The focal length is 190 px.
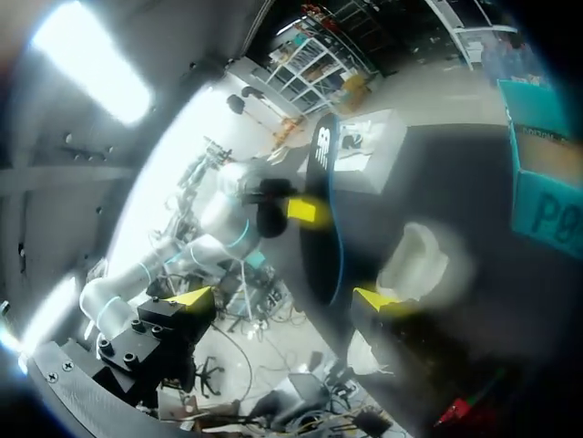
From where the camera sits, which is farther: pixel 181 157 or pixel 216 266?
pixel 181 157

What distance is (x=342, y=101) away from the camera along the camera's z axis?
2543 millimetres

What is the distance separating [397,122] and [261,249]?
2.568ft

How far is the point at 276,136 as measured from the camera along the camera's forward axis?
474.7 cm

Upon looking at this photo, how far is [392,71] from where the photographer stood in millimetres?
2303

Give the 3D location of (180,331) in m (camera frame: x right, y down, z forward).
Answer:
(-0.046, 0.049, 0.065)

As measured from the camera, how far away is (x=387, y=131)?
473 mm

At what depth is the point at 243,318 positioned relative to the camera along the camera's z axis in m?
1.969

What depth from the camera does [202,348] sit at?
2.501 m

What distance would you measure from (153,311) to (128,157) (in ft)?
15.508

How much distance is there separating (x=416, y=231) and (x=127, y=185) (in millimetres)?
4790

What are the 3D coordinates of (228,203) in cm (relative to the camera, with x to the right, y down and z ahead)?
(-13.9, -4.4, 45.2)

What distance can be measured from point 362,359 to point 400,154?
55.8 centimetres

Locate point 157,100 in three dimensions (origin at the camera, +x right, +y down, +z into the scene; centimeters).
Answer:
(-279.1, -261.4, 287.8)

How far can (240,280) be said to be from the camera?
189.9 cm

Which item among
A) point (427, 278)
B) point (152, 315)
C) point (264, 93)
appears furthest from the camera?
point (264, 93)

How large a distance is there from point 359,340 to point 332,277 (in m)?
0.165

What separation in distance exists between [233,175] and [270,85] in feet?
17.005

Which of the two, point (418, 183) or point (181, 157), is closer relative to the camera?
point (418, 183)

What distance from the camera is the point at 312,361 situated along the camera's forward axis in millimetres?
1104

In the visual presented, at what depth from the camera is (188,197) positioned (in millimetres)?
1388

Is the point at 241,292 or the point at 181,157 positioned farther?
the point at 181,157

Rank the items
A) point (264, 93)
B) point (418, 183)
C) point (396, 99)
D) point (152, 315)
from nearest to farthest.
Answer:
point (152, 315), point (418, 183), point (396, 99), point (264, 93)
